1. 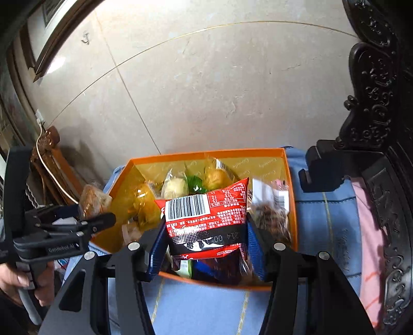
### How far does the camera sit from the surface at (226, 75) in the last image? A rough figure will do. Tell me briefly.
26cm, roughly.

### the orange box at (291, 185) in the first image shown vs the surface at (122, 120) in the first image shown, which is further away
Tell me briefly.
I'd go with the surface at (122, 120) in the first image shown.

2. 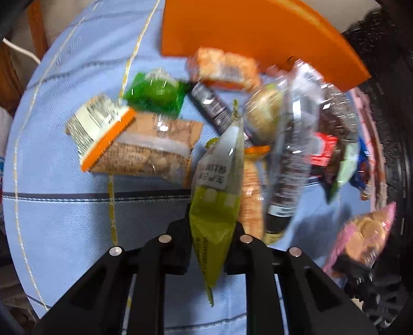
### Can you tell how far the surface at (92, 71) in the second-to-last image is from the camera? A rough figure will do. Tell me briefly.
It's 27cm away.

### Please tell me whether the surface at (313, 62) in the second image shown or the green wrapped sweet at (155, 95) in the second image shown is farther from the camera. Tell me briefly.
The surface at (313, 62) in the second image shown is deeper.

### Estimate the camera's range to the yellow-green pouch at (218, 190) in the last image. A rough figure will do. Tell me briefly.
Around 8cm.

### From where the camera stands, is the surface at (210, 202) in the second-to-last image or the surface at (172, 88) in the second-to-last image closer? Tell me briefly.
I'd say the surface at (210, 202) in the second-to-last image.

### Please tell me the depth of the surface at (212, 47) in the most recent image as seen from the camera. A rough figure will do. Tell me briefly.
Close to 15cm.

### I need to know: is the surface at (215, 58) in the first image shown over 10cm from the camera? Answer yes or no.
Yes

